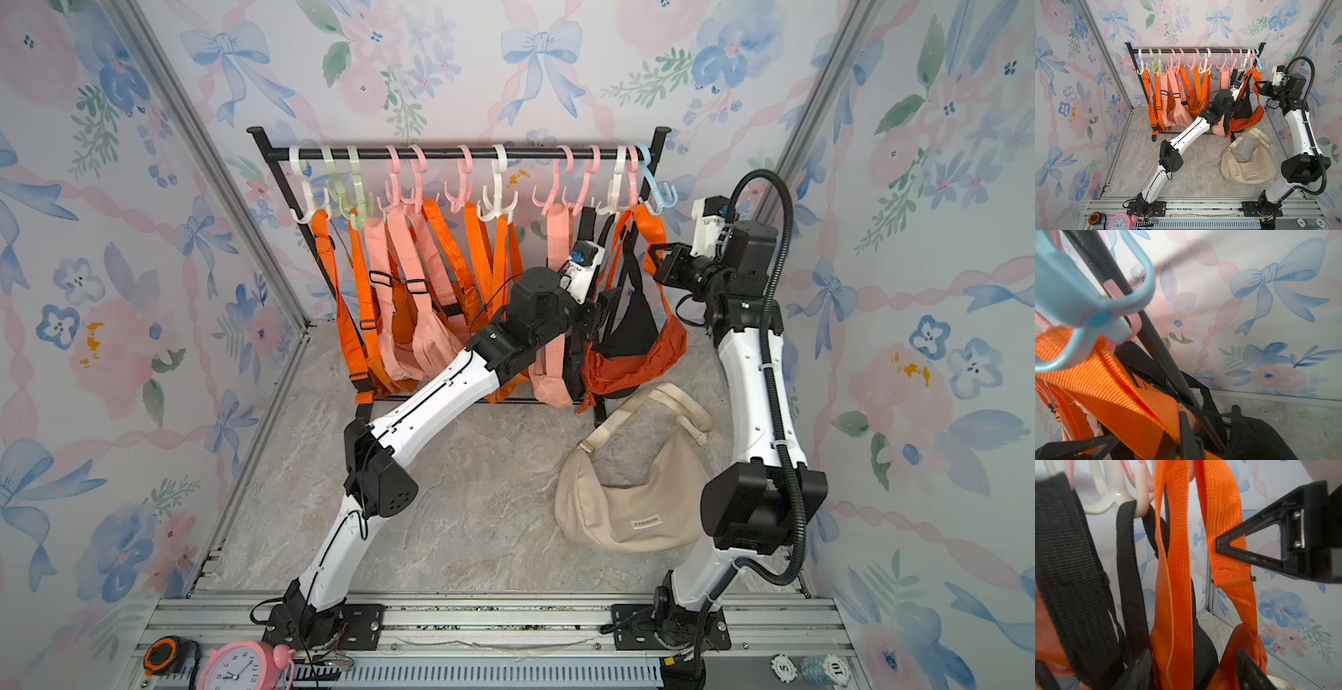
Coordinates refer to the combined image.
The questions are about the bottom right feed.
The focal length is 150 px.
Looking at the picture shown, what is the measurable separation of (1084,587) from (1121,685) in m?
0.051

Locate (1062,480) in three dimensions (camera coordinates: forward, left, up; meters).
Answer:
(0.080, 0.068, 0.048)

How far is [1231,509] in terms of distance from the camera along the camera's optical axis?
0.132 meters

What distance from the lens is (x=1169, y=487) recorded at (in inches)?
3.78

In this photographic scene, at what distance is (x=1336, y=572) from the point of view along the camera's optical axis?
0.078m

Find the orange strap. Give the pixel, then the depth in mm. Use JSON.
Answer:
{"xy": [1223, 496], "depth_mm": 124}

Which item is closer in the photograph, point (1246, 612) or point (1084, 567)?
point (1084, 567)

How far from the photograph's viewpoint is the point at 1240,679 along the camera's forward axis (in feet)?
0.273

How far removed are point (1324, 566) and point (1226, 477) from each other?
9.4 cm

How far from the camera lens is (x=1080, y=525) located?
0.082 meters

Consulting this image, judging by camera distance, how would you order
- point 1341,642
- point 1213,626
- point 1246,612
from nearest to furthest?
point 1246,612 → point 1341,642 → point 1213,626

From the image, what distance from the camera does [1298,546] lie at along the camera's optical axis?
0.348 ft

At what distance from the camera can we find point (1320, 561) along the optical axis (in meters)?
0.091

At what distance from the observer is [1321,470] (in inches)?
4.60

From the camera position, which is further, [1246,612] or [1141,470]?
[1246,612]

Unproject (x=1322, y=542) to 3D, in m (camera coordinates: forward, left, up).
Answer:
(0.097, -0.094, 0.021)

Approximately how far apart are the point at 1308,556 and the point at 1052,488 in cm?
16.2

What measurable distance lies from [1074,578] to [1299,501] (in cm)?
15.4
